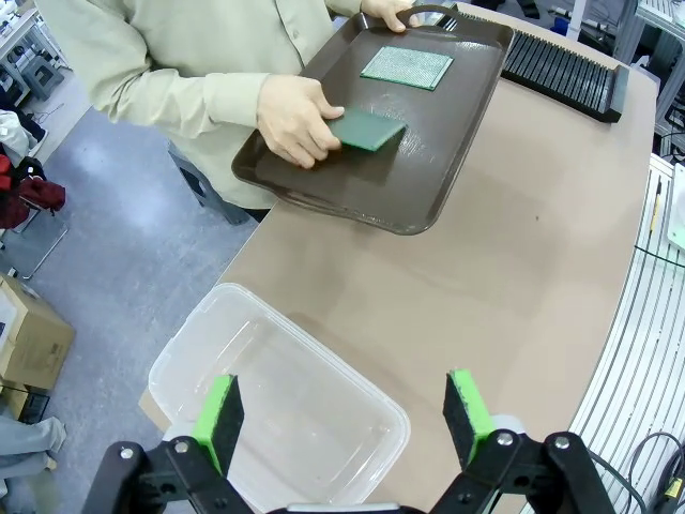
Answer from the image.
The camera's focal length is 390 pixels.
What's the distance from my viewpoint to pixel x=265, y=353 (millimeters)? around 567 mm
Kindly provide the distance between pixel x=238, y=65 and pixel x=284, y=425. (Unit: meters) around 0.540 m
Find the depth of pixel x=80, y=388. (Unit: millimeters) around 1532 mm
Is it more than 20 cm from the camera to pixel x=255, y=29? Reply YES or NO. YES
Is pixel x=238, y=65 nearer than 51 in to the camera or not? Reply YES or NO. YES
